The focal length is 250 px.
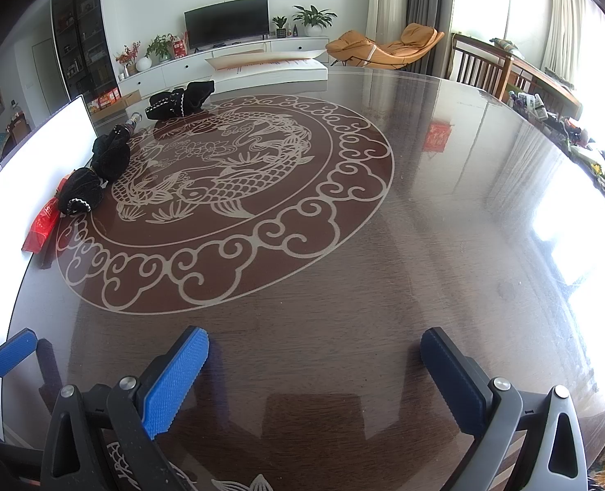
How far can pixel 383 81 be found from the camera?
0.377 m

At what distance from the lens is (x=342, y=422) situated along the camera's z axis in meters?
0.087

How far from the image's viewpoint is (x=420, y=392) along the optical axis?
91 mm

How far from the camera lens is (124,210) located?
0.582 feet

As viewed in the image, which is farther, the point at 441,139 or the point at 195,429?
the point at 441,139

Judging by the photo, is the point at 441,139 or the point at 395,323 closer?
the point at 395,323

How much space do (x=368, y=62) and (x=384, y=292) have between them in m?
1.970

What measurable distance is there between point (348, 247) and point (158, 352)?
12.0 cm

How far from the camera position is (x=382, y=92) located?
330 mm

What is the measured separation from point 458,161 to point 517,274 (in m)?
0.132

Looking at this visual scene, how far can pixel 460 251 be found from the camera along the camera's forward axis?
139 mm

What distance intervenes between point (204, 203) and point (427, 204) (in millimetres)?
161

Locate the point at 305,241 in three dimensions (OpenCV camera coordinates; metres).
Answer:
(0.002, -0.002, 0.147)

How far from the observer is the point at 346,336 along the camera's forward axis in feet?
0.366

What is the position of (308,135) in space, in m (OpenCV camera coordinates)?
(0.005, -0.106, 0.228)

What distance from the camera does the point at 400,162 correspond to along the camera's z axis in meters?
0.199

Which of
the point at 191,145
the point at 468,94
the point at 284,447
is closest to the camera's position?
the point at 284,447

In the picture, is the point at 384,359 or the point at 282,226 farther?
the point at 282,226

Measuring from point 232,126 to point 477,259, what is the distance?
0.267 metres

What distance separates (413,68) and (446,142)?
2.380 meters

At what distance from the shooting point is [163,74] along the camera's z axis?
1955 mm

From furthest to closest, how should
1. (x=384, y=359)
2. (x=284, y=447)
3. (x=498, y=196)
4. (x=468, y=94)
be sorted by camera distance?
(x=468, y=94) > (x=498, y=196) > (x=384, y=359) > (x=284, y=447)

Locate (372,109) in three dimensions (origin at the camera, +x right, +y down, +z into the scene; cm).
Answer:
(8.6, -17.3, 27.8)
